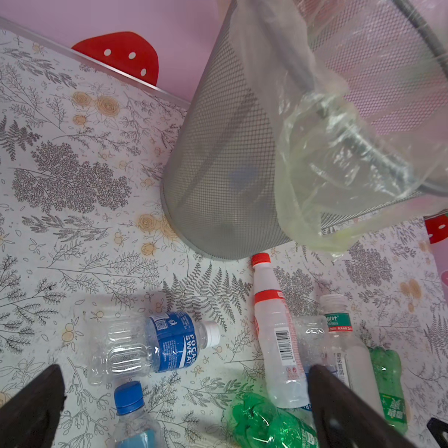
Right or left? Which way must the green bottle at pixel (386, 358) be moved for it to appear horizontally centred in the photo? Left
quick one: does the green bottle move right or left to get to the blue label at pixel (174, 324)? Left
Is the blue label wider than a width of 110 millimetres? Write 1 for yes and 0 for no. 0
